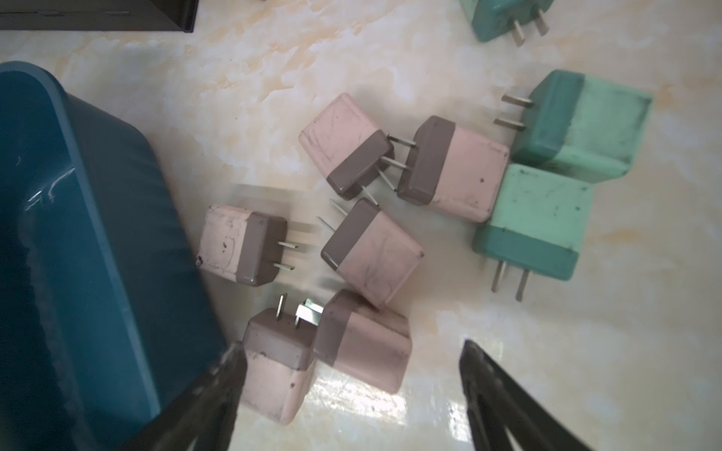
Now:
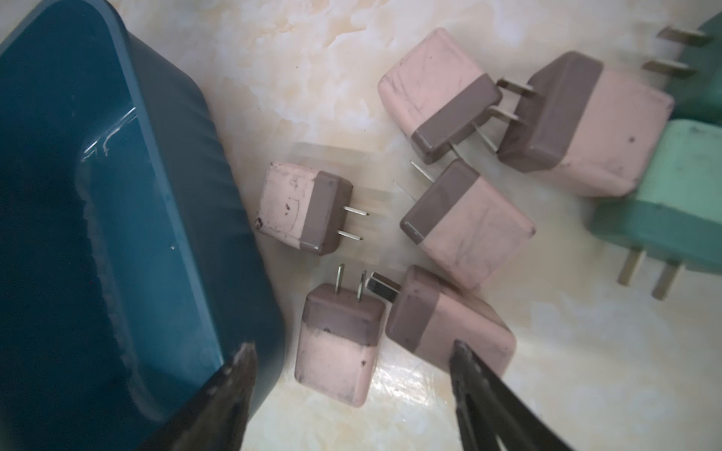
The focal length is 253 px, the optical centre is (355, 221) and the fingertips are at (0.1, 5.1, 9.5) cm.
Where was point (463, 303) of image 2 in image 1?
[373, 318]
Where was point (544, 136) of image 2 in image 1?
[418, 180]
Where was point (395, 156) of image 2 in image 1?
[322, 193]
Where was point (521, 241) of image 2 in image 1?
[412, 263]
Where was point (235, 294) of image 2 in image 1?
[174, 329]
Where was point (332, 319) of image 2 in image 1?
[269, 343]
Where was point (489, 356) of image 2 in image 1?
[390, 360]
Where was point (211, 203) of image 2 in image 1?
[150, 246]
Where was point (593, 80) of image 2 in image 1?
[449, 137]
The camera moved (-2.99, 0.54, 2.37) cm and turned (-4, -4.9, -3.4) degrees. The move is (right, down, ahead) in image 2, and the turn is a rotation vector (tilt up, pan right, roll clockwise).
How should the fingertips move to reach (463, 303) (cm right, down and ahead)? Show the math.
Same point in image 1: (373, 318)
Lens distortion: small
Without the rotation = (373, 318) rotated by (4, 4.9, 3.4) degrees = (389, 300)
Parallax in x = 389 - 463 = -74 px
Pixels from centre = 389 - 355 = 34 px
Depth = (focal length × move right - pixels from centre × move ahead) / parallax = (253 × (-2.99) - 34 × 2.37) / (-74) = (-756.47 - 80.58) / (-74) = -837.05 / (-74) = 11.3 cm
Right of the camera ≈ 4.9 cm
Down from the camera ≈ 3.4 cm
Offset = (right, down, depth) - fingertips = (4.9, 3.4, 11.3) - (0.1, 5.1, 9.5) = (4.8, -1.7, 1.8) cm
Would the fingertips close on that exact spot? no
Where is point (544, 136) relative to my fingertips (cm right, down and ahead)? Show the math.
Same point in image 1: (418, 180)
Lens distortion: small
Without the rotation = (418, 180) rotated by (4, 4.9, 3.4) degrees = (446, 165)
Parallax in x = 446 - 544 = -98 px
Pixels from centre = 446 - 355 = 91 px
Depth = (focal length × move right - pixels from centre × move ahead) / parallax = (253 × (-2.99) - 91 × 2.37) / (-98) = (-756.47 - 215.67) / (-98) = -972.14 / (-98) = 9.9 cm
Right of the camera ≈ 7.4 cm
Down from the camera ≈ -3.1 cm
Offset = (right, down, depth) - fingertips = (7.4, -3.1, 9.9) - (0.1, 5.1, 9.5) = (7.3, -8.2, 0.4) cm
Would the fingertips close on that exact spot? no
